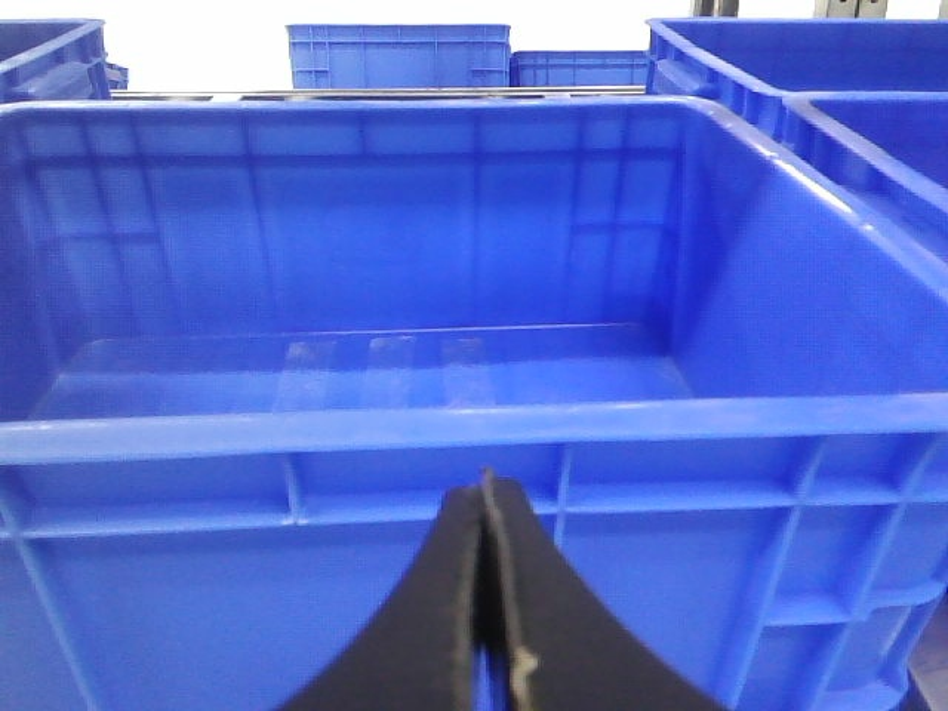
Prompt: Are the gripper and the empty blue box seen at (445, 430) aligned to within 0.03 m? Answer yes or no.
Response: yes

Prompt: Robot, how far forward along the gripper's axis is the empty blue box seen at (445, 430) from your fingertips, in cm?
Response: 6 cm

